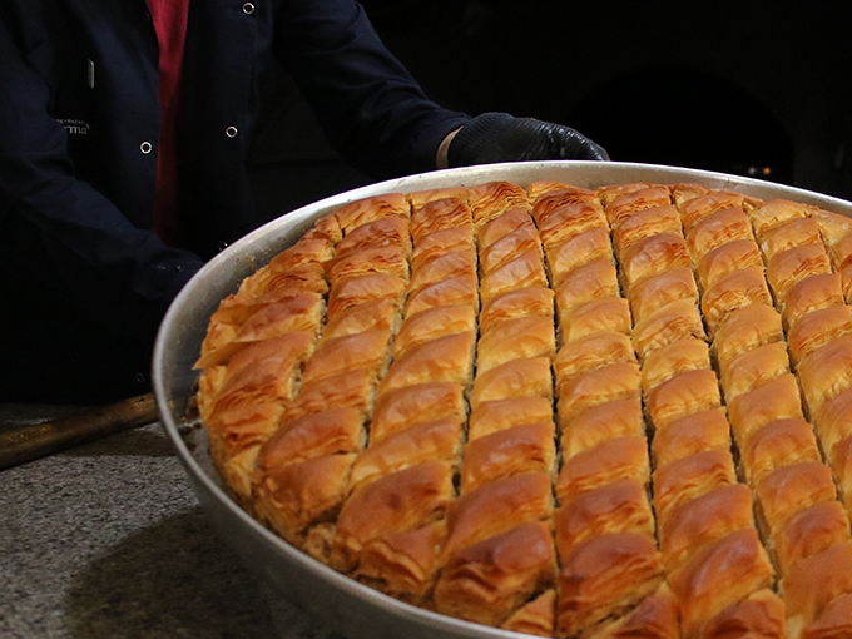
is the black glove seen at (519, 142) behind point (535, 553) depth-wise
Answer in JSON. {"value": true}
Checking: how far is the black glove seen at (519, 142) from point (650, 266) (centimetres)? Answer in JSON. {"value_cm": 33.4}
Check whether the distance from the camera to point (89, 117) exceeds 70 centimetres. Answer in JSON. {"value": true}
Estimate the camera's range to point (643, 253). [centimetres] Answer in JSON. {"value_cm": 90.6}
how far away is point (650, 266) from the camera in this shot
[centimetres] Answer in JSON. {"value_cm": 89.8}
